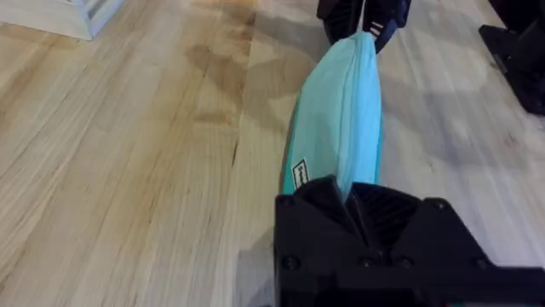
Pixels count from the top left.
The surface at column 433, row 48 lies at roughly 48 centimetres from the camera.
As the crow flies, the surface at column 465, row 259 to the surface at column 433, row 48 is 46 centimetres.
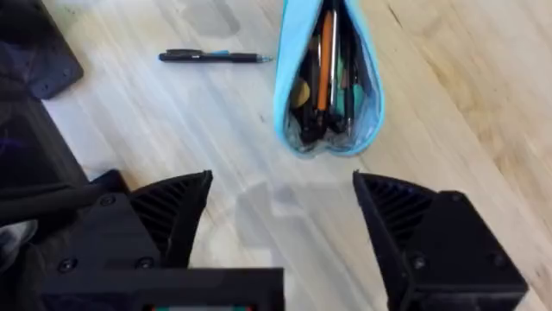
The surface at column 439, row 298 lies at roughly 10 centimetres from the camera.
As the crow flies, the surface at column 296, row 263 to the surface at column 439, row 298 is 31 centimetres.
